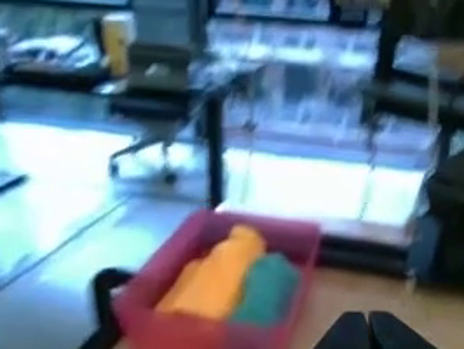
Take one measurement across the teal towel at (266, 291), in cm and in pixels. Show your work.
Actual size ≈ 6.3 cm
Edge pixels: (244, 283), (292, 302)
Size in pixels = √((292 − 244)² + (302 − 283)²) = 52 px
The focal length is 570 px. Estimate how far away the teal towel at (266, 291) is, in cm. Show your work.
Distance = focal length × actual size / size in pixels = 570 × 6.3 / 52 = 69.1 cm
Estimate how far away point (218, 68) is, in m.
2.31
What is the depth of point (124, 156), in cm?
349.6
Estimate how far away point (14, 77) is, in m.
2.14
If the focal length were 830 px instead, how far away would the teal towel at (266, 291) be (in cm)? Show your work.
Distance = focal length × actual size / size in pixels = 830 × 6.3 / 52 = 100.6 cm
